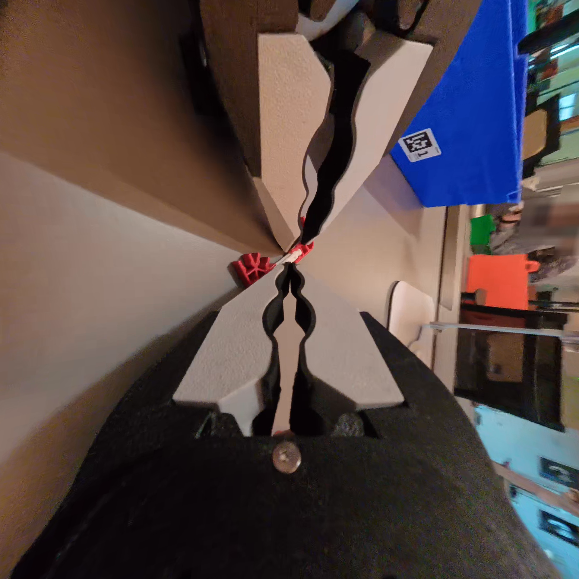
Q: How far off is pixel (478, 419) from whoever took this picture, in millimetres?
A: Approximately 4653 millimetres.
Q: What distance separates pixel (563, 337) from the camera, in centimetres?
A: Its depth is about 22.4 centimetres.
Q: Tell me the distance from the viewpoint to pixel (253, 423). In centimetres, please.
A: The depth is 14.5 centimetres.
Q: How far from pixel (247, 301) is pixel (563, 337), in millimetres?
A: 300 millimetres or so.
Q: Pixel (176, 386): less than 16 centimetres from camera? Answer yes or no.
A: Yes.
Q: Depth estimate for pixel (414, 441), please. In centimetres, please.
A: I'd estimate 5.6 centimetres.
